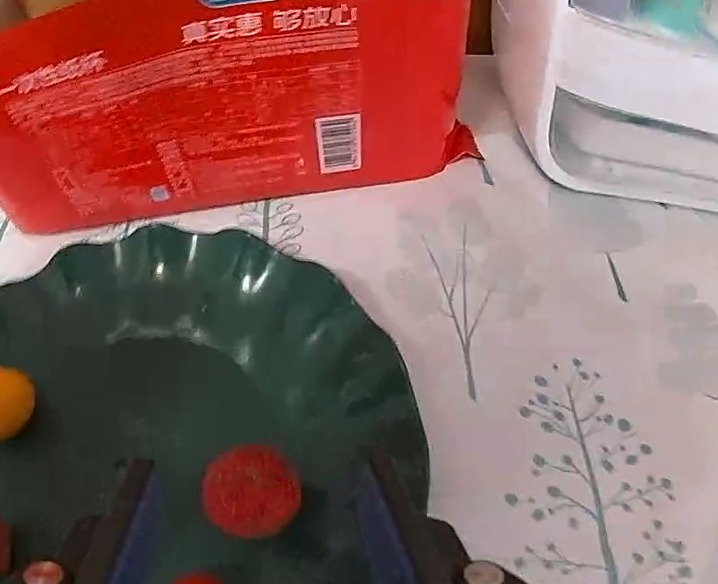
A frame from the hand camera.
The spot at (303, 66) or the spot at (243, 3): which one is nearer the camera?
A) the spot at (243, 3) B) the spot at (303, 66)
=> A
Quick check: how far is the spot at (88, 573) from the spot at (347, 86)?
A) 22.4 centimeters B) 42.4 centimeters
=> A
Distance from the spot at (300, 359) to the spot at (554, 556)?
A) 13.2 centimeters B) 58.1 centimeters C) 121.7 centimeters D) 27.7 centimeters
=> A
Quick one: depth of the spot at (554, 556)?
A) 38.2 centimeters B) 4.0 centimeters C) 8.5 centimeters D) 18.0 centimeters
=> D
Is the spot at (347, 86) further back in the scene than the spot at (88, 573)?
A) No B) Yes
=> B
Report the depth value at the spot at (300, 359).
A) 13.6 centimeters B) 21.9 centimeters
=> B
Please report the distance between the lens and the spot at (231, 235).
A) 13.3 centimeters B) 24.5 centimeters
=> B
